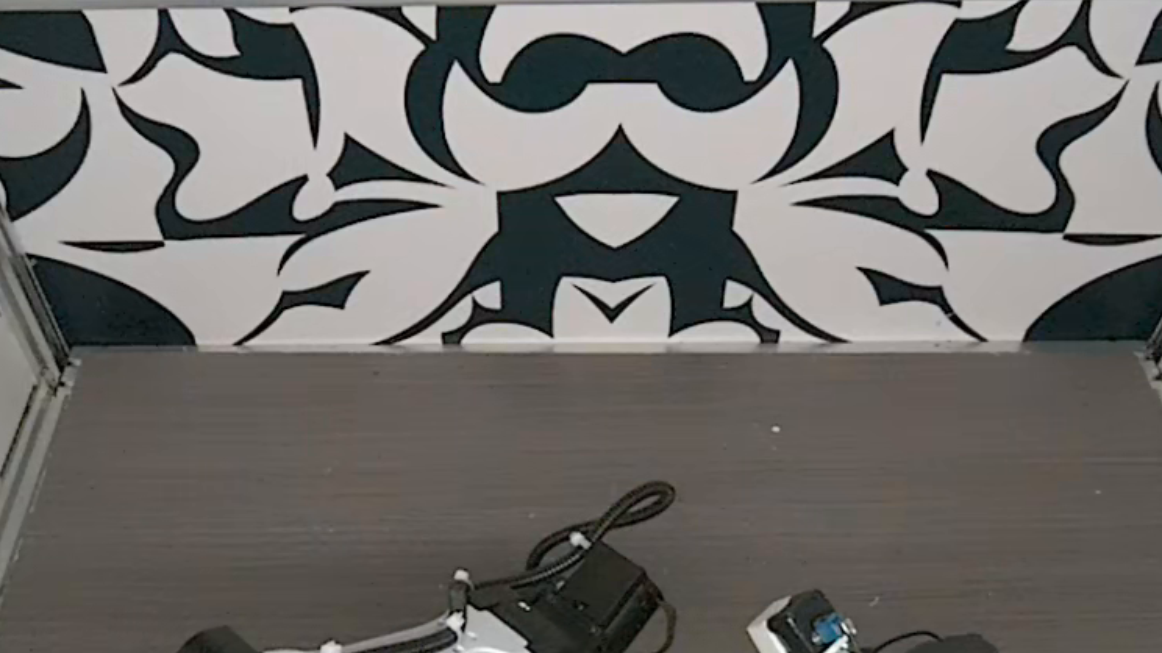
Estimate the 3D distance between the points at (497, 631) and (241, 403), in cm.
67.0
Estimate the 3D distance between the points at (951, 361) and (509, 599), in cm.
74.0
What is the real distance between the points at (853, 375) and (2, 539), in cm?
86.9
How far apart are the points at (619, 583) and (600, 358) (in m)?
0.518
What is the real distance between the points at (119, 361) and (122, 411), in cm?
5.9
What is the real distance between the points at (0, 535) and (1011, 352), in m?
1.048
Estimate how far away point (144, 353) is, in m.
1.242
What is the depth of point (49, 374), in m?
1.256
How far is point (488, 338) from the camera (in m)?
1.258
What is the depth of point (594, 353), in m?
1.247
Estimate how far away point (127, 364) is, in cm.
124.1
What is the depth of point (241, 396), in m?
1.258
